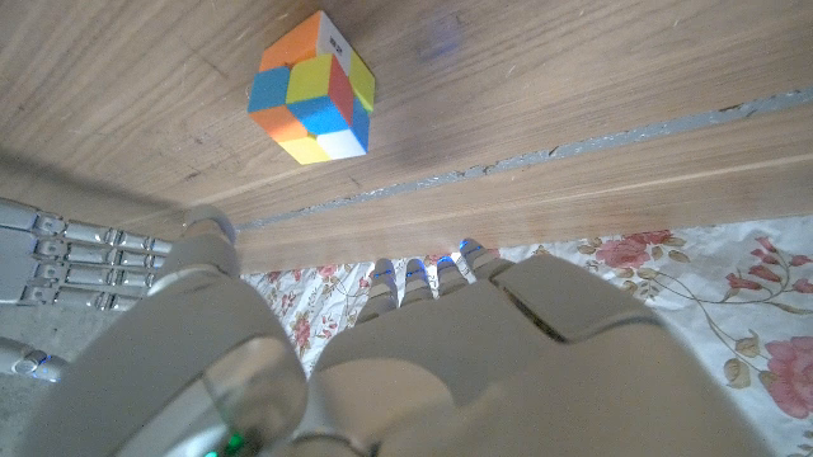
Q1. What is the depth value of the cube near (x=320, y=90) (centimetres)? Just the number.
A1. 14.0

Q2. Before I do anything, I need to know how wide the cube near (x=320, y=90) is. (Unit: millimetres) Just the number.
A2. 34

